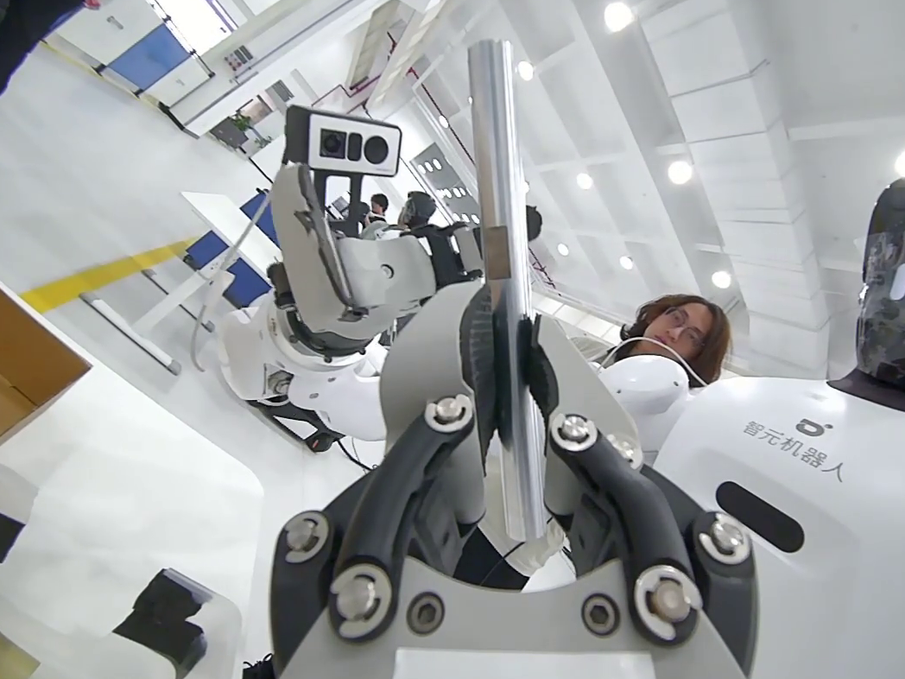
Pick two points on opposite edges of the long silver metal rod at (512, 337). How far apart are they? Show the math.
Real size ≈ 14.9 cm
Endpoints: (489, 40), (529, 539)
Size in the image = √((529 - 489)² + (539 - 40)²) = 501 px
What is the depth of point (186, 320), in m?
2.231
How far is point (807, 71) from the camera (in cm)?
313.8
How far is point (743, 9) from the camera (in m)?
3.096
